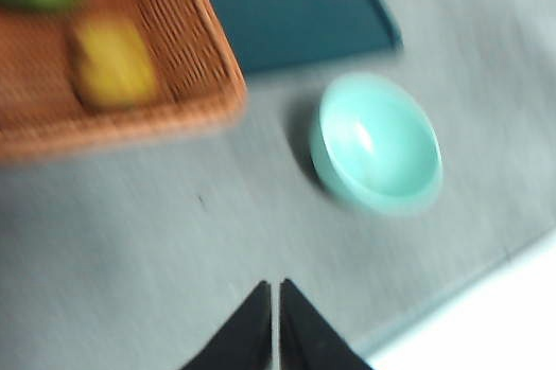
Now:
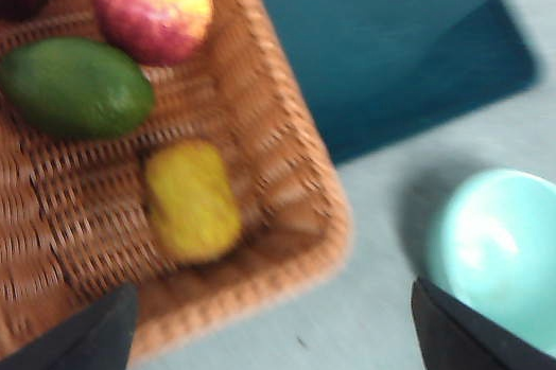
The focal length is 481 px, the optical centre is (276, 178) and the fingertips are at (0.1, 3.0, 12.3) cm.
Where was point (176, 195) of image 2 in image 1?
[101, 45]
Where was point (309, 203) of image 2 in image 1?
[209, 67]
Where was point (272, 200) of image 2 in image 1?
[179, 79]
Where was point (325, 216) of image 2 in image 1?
[222, 75]
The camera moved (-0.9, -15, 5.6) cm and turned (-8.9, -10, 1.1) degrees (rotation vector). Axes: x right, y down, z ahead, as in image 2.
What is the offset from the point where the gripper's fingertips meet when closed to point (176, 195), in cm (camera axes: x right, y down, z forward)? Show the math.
In image 1: (101, 45)
Lens distortion: small
Without the rotation = (101, 45) rotated by (8.9, 10, -1.1) degrees = (181, -28)
Shift in y = -28 - 195 = -223 px
Pixels from centre = -28 - 178 = -206 px
Depth = (focal length * move down - pixels from centre * move ahead) / shift = (481 * (-15) - (-206) * 5.6) / (-223) = (-7215 - (-1153.6)) / (-223) = -6061.4 / (-223) = 27.2 cm
Right of the camera = (x - centre x) * depth / focal length = (176 - 276) * 27.2 / 481 = -5.7 cm
Down from the camera = (y - centre y) * depth / focal length = (195 - 178) * 27.2 / 481 = 1.0 cm
Offset = (right, down, depth) - fingertips = (-5.7, 1.0, 27.2) - (0.1, 3.0, 12.3) = (-5.8, -2.0, 14.9) cm
If I closed now, would that point be between the fingertips? no
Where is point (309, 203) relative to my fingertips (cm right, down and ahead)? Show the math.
In image 1: (209, 67)
Lens distortion: small
Without the rotation = (209, 67) rotated by (8.9, 10, -1.1) degrees = (289, -13)
Shift in y = -13 - 203 = -216 px
Pixels from centre = -13 - 178 = -191 px
Depth = (focal length * move down - pixels from centre * move ahead) / shift = (481 * (-15) - (-191) * 5.6) / (-216) = (-7215 - (-1069.6)) / (-216) = -6145.4 / (-216) = 28.5 cm
Right of the camera = (x - centre x) * depth / focal length = (309 - 276) * 28.5 / 481 = 2.0 cm
Down from the camera = (y - centre y) * depth / focal length = (203 - 178) * 28.5 / 481 = 1.5 cm
Offset = (right, down, depth) - fingertips = (2.0, 1.5, 28.5) - (0.1, 3.0, 12.3) = (1.9, -1.5, 16.2) cm
If I closed now, would that point be between the fingertips? no
